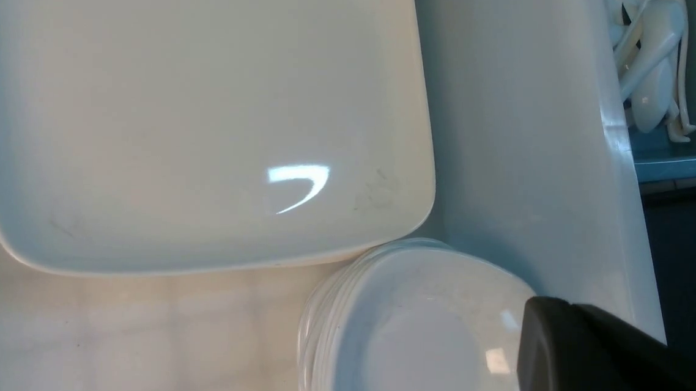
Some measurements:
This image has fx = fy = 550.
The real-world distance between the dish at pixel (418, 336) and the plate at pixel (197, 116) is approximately 6.9in.
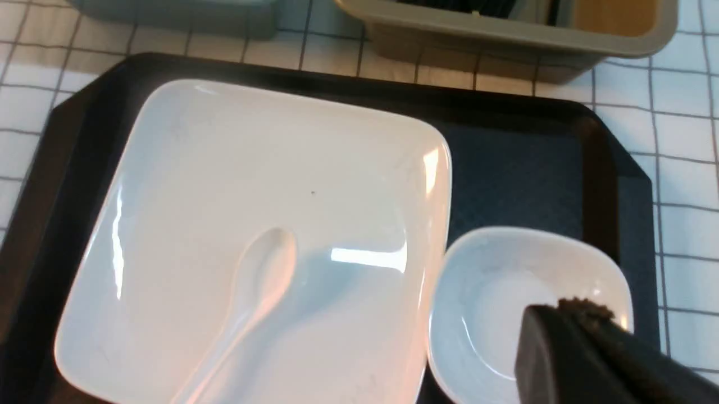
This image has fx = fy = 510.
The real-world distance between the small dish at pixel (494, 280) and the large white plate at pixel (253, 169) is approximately 7.7in.
